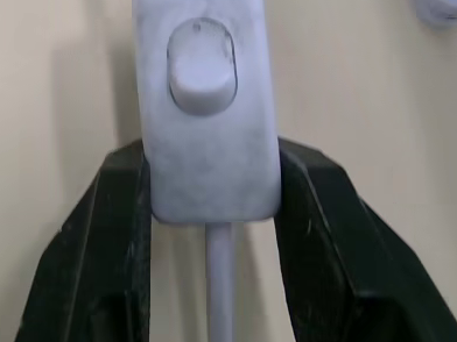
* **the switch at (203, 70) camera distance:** 8 cm
